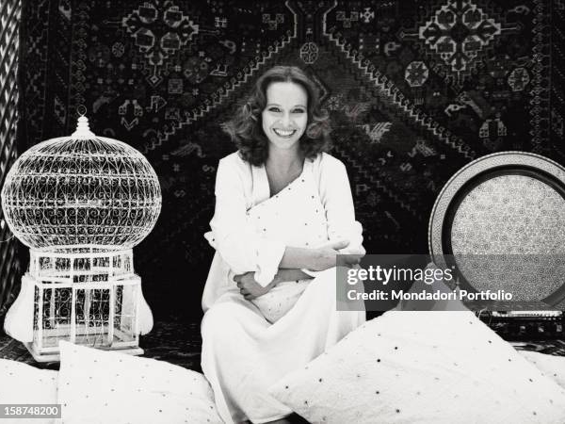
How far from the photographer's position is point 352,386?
171cm

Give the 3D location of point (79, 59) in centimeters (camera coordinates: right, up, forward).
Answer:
(-100, 75, 333)

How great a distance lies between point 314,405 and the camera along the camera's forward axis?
1720 mm

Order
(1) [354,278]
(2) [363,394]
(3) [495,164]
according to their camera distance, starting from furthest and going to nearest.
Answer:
(3) [495,164]
(1) [354,278]
(2) [363,394]

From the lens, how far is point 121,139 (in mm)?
3373

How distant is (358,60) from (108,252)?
1599mm

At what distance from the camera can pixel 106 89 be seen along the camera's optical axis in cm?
336

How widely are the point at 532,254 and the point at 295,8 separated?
165 cm

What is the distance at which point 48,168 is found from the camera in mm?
3226

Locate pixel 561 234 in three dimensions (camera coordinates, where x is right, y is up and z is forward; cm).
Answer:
(123, -10, 299)

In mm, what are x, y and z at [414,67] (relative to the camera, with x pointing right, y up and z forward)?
(662, 724, 3387)

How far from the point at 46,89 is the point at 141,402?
6.58 ft

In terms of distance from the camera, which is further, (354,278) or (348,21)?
(348,21)

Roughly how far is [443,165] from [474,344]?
5.70 ft

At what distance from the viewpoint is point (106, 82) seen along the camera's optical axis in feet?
11.0

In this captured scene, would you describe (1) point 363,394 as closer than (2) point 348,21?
Yes

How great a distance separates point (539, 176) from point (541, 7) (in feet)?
2.91

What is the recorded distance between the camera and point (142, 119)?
3389mm

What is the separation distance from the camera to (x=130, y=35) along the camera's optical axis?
337 centimetres

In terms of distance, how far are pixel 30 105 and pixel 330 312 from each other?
195 cm

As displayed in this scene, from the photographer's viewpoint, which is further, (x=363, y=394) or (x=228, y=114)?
(x=228, y=114)

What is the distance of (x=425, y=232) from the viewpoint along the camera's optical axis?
342 cm

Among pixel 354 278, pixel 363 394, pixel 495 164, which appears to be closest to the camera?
pixel 363 394
